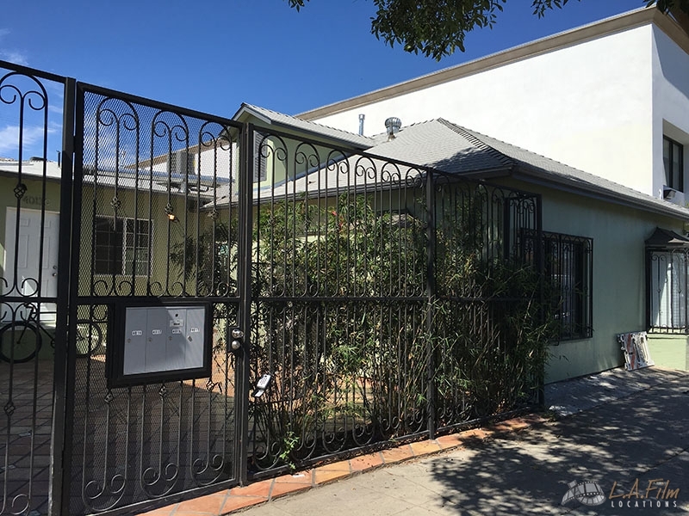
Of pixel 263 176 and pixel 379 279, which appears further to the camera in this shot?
pixel 263 176

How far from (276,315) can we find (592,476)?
10.4ft

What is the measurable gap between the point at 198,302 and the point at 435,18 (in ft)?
15.9

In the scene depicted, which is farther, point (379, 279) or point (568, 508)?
point (379, 279)

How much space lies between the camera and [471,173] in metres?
7.21

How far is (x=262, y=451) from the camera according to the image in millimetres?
4480

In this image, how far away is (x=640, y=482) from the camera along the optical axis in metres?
4.68

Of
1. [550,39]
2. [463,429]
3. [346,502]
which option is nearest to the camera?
[346,502]

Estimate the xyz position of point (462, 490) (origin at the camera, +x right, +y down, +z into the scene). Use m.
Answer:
(0.96, 1.90, 4.38)

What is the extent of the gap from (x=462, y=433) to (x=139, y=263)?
3922 mm

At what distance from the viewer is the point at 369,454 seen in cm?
504

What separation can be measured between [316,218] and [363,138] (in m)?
8.31

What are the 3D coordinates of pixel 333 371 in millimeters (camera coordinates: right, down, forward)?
(-97, 1019, 4820)

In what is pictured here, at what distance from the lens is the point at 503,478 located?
4684mm

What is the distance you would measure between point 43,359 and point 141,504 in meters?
6.88

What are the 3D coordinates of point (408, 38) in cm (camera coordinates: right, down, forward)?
(84, -288, 702)

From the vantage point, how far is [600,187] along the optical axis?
9.03 m

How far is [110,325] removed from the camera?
355 cm

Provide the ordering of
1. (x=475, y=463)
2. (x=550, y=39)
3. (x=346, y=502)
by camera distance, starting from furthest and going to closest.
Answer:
1. (x=550, y=39)
2. (x=475, y=463)
3. (x=346, y=502)

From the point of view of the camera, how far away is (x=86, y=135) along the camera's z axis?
3449 mm

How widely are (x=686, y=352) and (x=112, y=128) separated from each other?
11.1 m

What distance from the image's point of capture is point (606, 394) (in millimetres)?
8164

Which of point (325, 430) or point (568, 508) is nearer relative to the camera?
point (568, 508)
